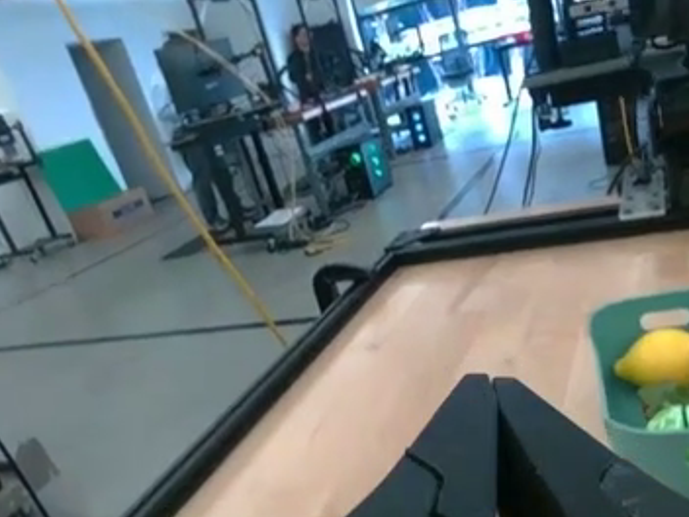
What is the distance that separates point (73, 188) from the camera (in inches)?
235.06

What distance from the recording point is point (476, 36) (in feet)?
15.22

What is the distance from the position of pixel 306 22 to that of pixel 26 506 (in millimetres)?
3764

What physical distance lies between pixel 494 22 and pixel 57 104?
3856 mm

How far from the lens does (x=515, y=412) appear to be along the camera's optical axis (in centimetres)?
8.7

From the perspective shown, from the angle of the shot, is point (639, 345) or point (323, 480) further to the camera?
point (323, 480)

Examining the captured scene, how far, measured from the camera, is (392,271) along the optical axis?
2.587 ft

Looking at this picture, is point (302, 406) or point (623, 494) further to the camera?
point (302, 406)

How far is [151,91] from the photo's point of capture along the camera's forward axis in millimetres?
5485

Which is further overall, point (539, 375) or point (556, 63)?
point (556, 63)

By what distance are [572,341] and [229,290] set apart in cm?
331.3

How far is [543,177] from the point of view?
324.1 cm

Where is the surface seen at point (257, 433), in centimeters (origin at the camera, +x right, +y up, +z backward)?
(-6.9, -14.1, -51.7)

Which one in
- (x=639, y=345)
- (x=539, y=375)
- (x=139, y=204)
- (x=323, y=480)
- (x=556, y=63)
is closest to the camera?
(x=639, y=345)

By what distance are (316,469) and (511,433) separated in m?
0.38

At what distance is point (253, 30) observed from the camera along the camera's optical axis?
467.8 cm

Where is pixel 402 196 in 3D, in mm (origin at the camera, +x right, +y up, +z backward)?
(389, 400, -4189)

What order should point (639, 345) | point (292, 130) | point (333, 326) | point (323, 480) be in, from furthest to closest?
1. point (292, 130)
2. point (333, 326)
3. point (323, 480)
4. point (639, 345)

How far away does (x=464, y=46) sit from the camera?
15.336 ft

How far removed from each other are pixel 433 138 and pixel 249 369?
2993 millimetres

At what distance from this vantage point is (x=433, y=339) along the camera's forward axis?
1.893 feet

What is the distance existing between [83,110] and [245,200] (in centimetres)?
259.4

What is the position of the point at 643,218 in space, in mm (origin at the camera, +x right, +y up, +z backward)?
(326, 45, -658)
